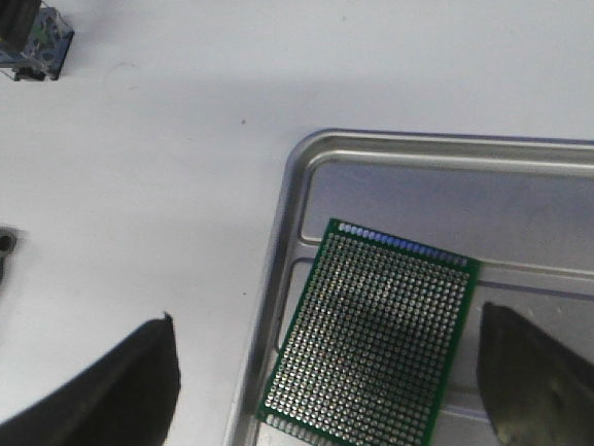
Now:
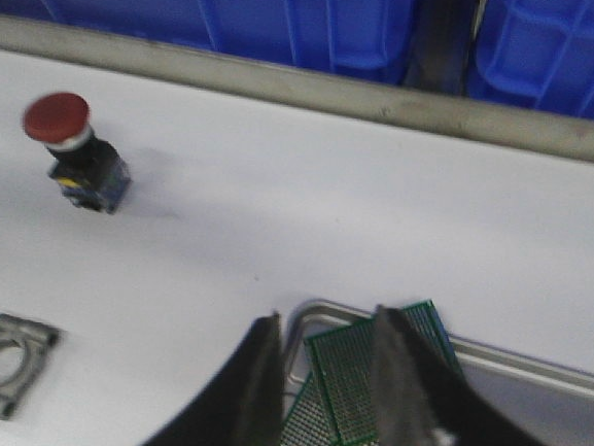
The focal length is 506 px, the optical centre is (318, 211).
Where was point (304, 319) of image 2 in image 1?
[310, 161]
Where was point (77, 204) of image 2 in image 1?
[15, 76]
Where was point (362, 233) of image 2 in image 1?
[382, 27]
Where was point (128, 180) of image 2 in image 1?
[70, 34]
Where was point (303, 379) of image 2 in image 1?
[319, 238]
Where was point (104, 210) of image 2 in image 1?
[48, 77]
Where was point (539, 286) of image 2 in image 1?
out of view
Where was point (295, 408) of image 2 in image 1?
[313, 277]
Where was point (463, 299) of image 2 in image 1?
[546, 85]
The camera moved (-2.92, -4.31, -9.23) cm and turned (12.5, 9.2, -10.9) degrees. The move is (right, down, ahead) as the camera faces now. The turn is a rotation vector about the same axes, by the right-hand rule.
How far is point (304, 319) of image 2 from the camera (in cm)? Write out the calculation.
In image 1: (310, 161)
Lens distortion: small
With the camera's turn undone = (310, 161) rotated by (-12.5, -9.2, 10.9) degrees = (227, 263)
Shift in x = 227 - 304 = -77 px
Pixels from centre = 227 - 318 = -91 px
Depth = (focal length * move right - pixels from centre * move ahead) / shift = (506 * (-2.92) - (-91) * (-9.23)) / (-77) = (-1477.52 - 839.93) / (-77) = -2317.45 / (-77) = 30.1 cm
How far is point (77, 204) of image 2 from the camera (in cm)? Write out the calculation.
In image 1: (15, 76)
Lens distortion: small
With the camera's turn undone = (15, 76) rotated by (-12.5, -9.2, 10.9) degrees = (-65, 115)
Shift in x = -65 - 77 = -142 px
Pixels from centre = -65 - 318 = -383 px
Depth = (focal length * move right - pixels from centre * move ahead) / shift = (506 * (-2.92) - (-383) * (-9.23)) / (-142) = (-1477.52 - 3535.09) / (-142) = -5012.61 / (-142) = 35.3 cm
